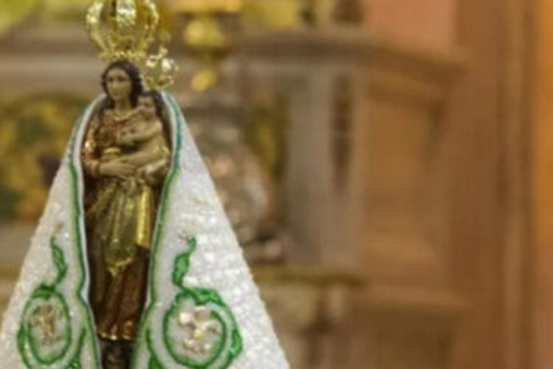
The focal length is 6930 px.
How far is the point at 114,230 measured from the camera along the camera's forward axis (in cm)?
721

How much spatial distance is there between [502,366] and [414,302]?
6.67 feet

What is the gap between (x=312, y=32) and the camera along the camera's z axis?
43.9 feet

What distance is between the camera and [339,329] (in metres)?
13.2

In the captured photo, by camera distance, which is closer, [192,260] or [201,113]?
[192,260]

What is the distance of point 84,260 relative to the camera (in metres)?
7.17

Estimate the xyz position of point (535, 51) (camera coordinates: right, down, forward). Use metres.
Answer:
(0.60, -0.31, 16.09)

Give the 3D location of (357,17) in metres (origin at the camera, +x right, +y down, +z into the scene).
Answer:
(0.16, -0.33, 13.88)

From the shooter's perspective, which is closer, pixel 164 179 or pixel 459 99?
pixel 164 179

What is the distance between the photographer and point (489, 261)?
15811mm

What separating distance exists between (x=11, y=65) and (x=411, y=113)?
3.23 feet

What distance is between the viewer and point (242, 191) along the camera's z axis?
1270cm

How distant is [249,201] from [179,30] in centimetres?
62

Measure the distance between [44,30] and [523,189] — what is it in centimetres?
266

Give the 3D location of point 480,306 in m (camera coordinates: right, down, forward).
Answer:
(0.46, 0.28, 15.78)

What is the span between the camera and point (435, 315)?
14186mm

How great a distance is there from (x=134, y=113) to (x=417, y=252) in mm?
7068

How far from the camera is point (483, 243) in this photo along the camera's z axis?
15.8 m

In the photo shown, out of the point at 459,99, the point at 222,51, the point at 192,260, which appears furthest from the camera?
the point at 459,99

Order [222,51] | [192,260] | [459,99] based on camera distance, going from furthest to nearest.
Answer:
[459,99] → [222,51] → [192,260]

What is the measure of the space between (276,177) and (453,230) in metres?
2.10

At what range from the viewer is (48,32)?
13.5 metres

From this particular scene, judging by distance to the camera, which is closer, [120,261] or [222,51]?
[120,261]
